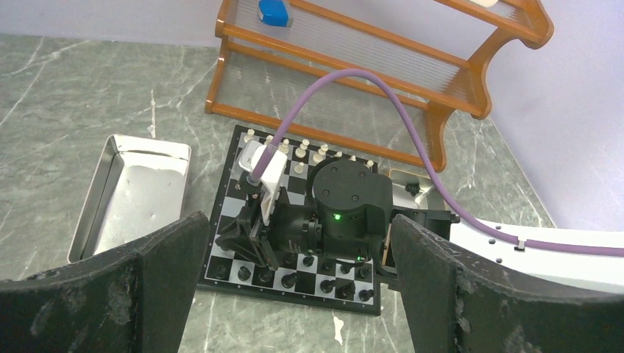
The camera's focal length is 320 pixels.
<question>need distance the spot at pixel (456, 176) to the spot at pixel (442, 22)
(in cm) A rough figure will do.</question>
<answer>33</answer>
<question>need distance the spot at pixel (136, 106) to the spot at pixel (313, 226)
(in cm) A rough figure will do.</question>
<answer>40</answer>
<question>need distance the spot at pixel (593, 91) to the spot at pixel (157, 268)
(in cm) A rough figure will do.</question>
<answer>92</answer>
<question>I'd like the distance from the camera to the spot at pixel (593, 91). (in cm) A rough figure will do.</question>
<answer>69</answer>
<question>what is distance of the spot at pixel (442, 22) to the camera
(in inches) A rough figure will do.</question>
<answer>26</answer>
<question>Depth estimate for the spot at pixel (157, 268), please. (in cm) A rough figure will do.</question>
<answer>10</answer>
